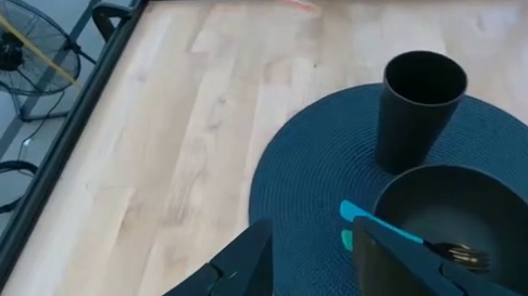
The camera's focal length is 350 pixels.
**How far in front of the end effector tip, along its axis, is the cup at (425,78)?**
Looking down the gripper's axis, the fingertips are behind the cup at (425,78) by 280 millimeters.

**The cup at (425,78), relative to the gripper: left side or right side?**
From the hand's current position, the cup at (425,78) is to the right.

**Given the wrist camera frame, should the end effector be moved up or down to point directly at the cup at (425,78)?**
In image space, the end effector points at the cup at (425,78) after moving up.

